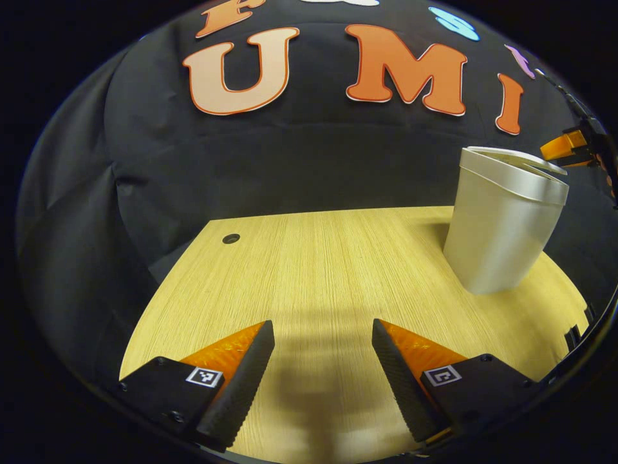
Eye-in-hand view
> pixel (178, 343) further from lens than the black cloth wall located at (310, 161)
True or false?
False.
> Estimate how far from the lens pixel (169, 307) is.
0.320 m, roughly.
> What's farther from the viewpoint: pixel (377, 256) or pixel (359, 314)?
Pixel (377, 256) is the more distant one.
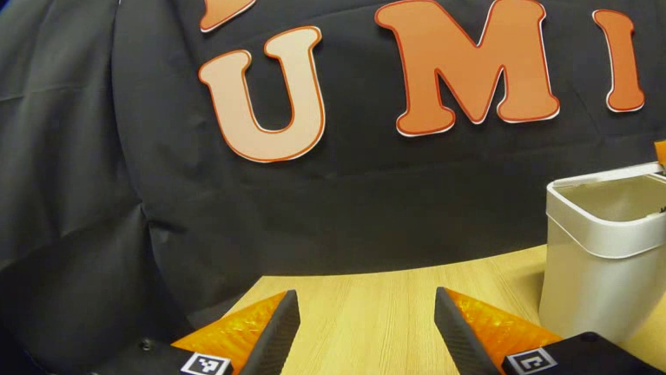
> pixel (295, 56) further from lens than the wooden table located at (373, 359)
True or false?
True.
> Estimate how far from the lens pixel (585, 247) is.
0.205 m, roughly.
> What's farther from the viewpoint: pixel (450, 164) or pixel (172, 292)?
Pixel (172, 292) is the more distant one.
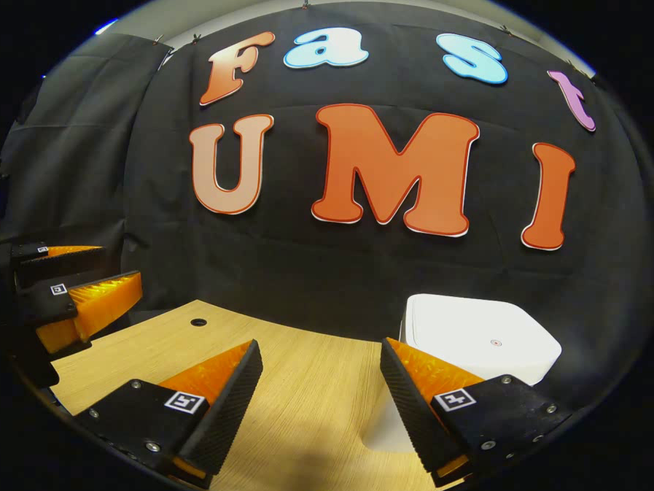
> the pale wooden desktop located at (301, 384) further from lens than the black cloth wall located at (359, 268)
True or false?
False.
> Estimate how far from the lens pixel (285, 257) is.
0.576 m, roughly.
> What's farther from the viewpoint: pixel (470, 122) or pixel (318, 330)?
Pixel (318, 330) is the more distant one.
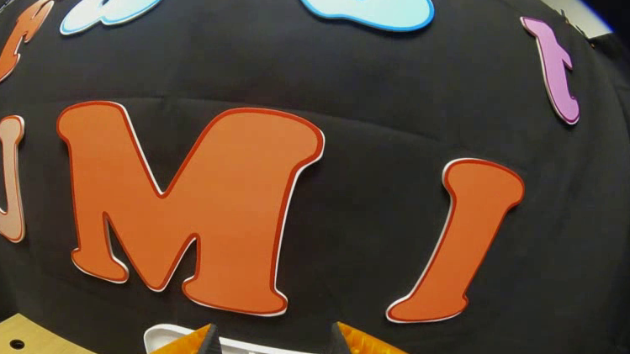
> Estimate how far from the lens pixel (186, 37) is.
0.243 m, roughly.
